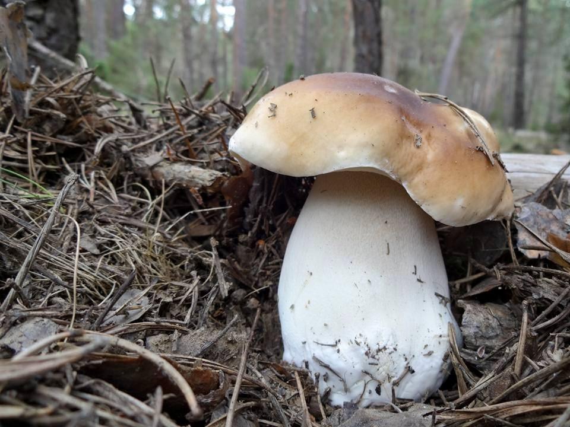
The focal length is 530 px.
the bark piece at 487,324 z-depth (cm) ... 22.1
the mushroom at 371,227 z-depth (cm) ... 22.1
viewer distance to the mushroom cap at 379,142 (cm) ... 19.0
camera-to-white mushroom stem at 366,292 distance (cm) ... 21.3
farther object (pixel 195,149 | pixel 225,346) ... pixel 195,149
pixel 313,118 distance from viewpoint (cm) ... 19.5
pixel 351,241 distance from viewpoint (cm) ... 22.0
